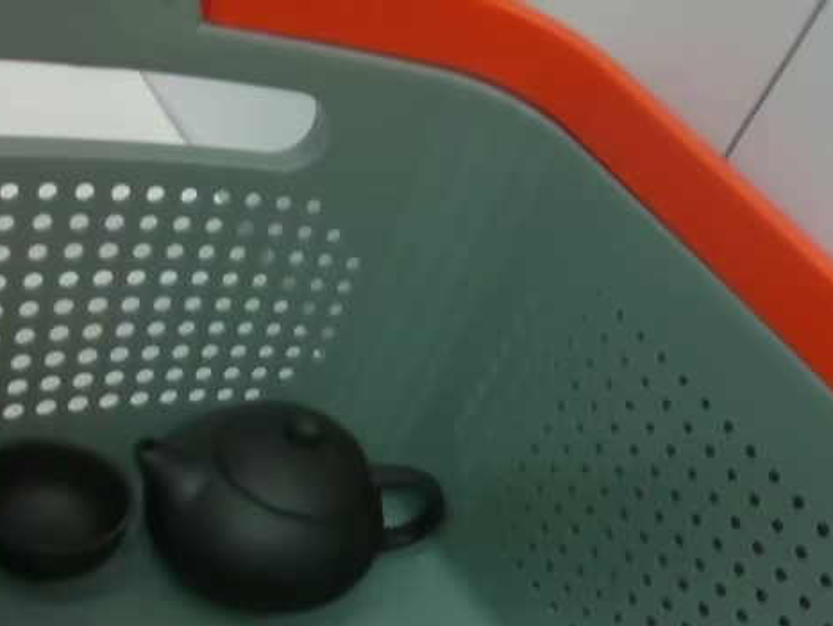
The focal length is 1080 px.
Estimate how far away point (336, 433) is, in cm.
36.9
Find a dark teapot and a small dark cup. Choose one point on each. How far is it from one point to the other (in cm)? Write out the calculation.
Dark teapot: pixel (276, 512), depth ≈ 34.0 cm
Small dark cup: pixel (49, 507), depth ≈ 34.8 cm
Difference across the image ≈ 7.3 cm
Depth difference = 34.8 - 34.0 = 0.8 cm
Straight-line distance = √(difference across the image² + depth difference²) = √(7.3² + 0.8²) = 7.3 cm
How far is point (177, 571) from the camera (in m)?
0.346
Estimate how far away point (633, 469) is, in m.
0.343
